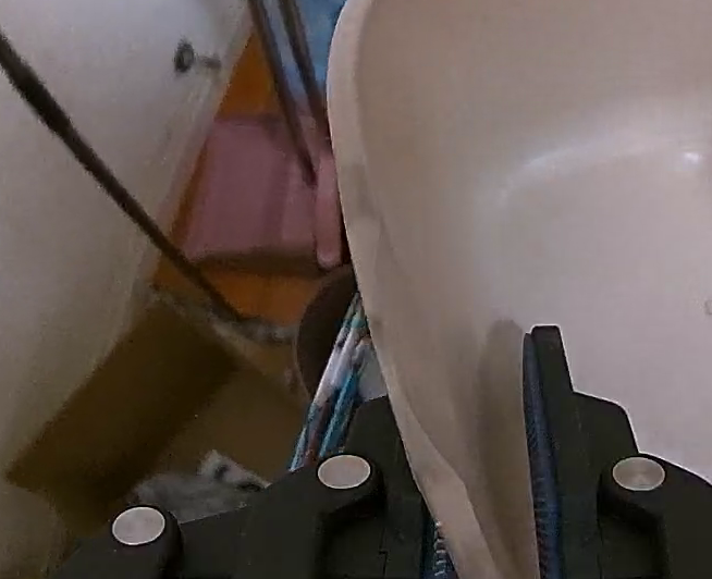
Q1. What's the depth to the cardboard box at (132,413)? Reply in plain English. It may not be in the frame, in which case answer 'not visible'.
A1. In camera coordinates, the cardboard box at (132,413) has a depth of 82.7 cm.

